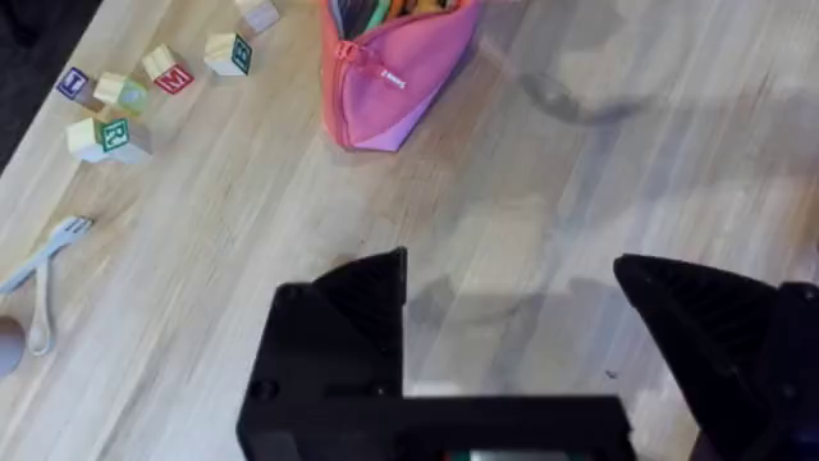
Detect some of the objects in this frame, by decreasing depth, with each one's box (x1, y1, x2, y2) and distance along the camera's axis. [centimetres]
wooden letter block: [56, 67, 104, 111], 47.1 cm
wooden letter block: [93, 72, 147, 115], 46.0 cm
wooden letter block: [67, 118, 109, 163], 45.5 cm
wooden letter block: [142, 45, 195, 95], 45.5 cm
white plastic fork: [0, 216, 93, 293], 45.3 cm
wooden letter block: [101, 118, 151, 164], 44.3 cm
wooden letter block: [205, 33, 252, 76], 44.2 cm
pink pencil case: [320, 0, 480, 151], 36.8 cm

